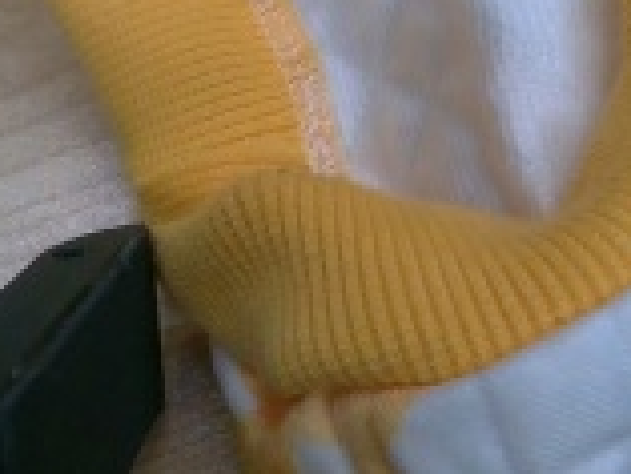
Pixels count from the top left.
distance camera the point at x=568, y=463 6.9 centimeters
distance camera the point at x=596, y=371 6.9 centimeters
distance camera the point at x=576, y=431 6.9 centimeters
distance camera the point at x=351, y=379 7.6 centimeters
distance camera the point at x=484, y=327 7.1 centimeters
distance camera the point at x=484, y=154 9.3 centimeters
